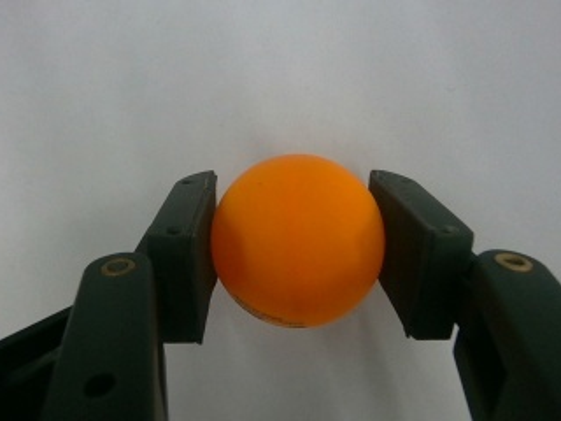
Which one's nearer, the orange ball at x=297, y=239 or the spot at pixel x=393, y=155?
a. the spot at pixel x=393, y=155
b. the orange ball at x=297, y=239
b. the orange ball at x=297, y=239

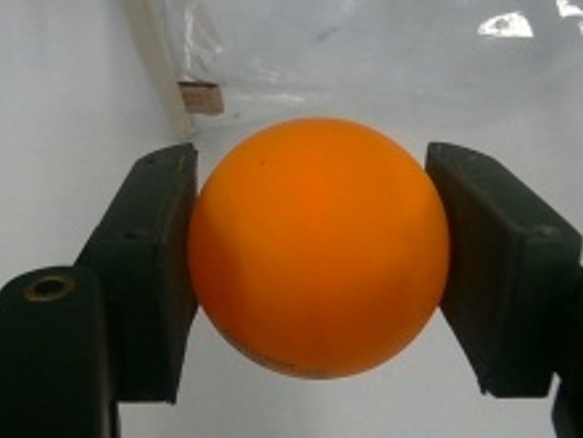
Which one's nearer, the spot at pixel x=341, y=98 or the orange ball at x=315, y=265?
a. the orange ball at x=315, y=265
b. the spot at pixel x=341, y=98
a. the orange ball at x=315, y=265

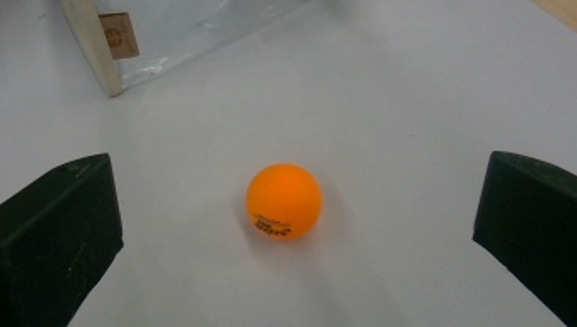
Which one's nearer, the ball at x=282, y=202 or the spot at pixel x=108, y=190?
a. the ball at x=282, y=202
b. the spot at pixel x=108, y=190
b. the spot at pixel x=108, y=190

